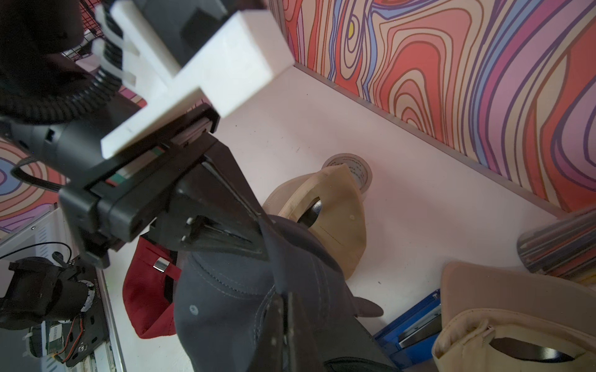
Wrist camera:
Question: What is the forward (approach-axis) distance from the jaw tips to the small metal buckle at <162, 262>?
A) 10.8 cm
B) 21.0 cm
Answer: B

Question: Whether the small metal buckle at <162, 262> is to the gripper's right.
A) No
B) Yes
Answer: A

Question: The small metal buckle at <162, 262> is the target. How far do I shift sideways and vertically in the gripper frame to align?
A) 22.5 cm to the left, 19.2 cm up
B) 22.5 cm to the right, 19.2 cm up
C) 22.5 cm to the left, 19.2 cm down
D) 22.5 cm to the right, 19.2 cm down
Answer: C

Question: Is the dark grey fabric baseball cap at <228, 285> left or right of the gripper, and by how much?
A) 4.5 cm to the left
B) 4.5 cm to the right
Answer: A

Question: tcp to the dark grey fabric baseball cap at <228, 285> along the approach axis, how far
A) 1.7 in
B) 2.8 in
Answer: A

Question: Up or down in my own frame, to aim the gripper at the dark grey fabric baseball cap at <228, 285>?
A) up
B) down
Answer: B

